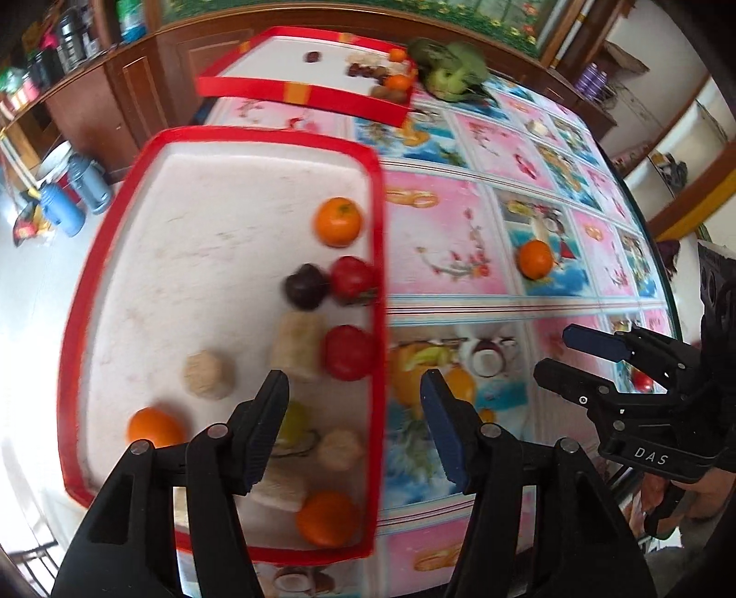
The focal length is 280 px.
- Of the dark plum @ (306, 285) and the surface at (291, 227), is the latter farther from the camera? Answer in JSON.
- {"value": true}
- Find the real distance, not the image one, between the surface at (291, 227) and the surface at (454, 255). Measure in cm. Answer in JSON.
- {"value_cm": 13.2}
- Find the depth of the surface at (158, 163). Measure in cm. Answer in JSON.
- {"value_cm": 18.3}
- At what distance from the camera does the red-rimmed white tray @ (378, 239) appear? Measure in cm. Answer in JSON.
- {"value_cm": 19.0}
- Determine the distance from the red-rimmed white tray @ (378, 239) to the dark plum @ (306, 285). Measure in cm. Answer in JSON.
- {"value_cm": 6.1}
